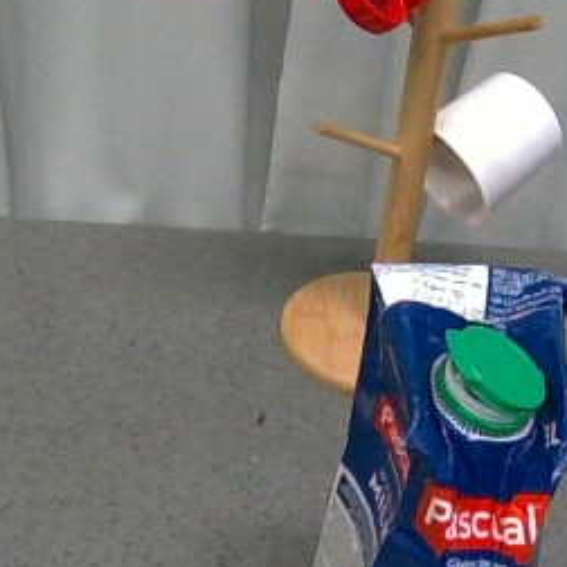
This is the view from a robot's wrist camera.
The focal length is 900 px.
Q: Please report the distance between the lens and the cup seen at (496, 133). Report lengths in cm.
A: Approx. 51 cm.
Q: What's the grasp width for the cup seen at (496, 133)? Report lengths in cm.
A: Approx. 9 cm.
